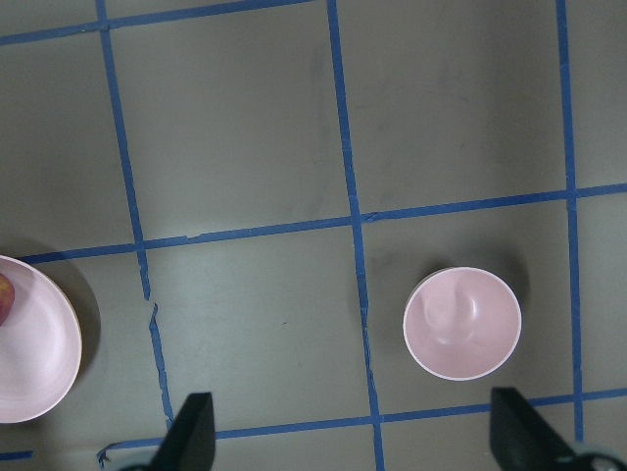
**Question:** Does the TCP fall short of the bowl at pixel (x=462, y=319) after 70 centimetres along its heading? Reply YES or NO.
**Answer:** NO

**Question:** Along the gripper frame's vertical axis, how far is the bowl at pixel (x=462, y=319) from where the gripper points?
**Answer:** 7.2 centimetres down

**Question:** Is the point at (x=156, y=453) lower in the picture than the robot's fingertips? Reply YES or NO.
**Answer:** YES

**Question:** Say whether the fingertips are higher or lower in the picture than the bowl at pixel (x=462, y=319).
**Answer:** lower

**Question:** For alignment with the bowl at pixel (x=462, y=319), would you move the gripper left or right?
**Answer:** right

